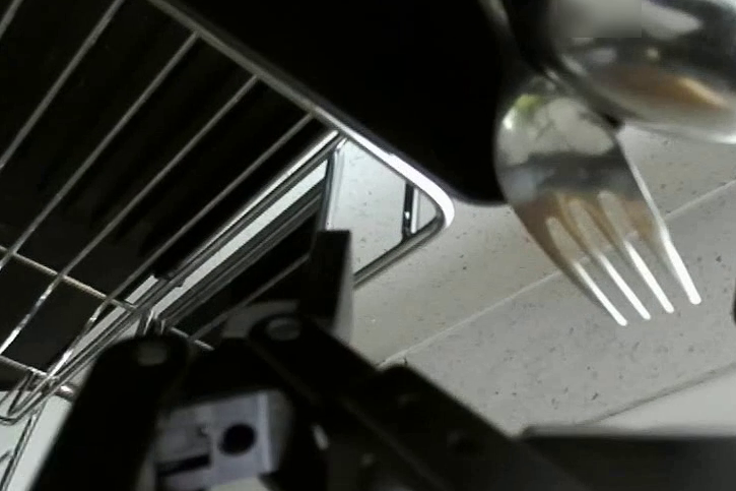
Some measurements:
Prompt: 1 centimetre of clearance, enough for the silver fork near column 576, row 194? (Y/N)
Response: N

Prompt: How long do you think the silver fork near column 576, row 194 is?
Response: Based on the photo, the length of the silver fork near column 576, row 194 is estimated at 5.4 centimetres.

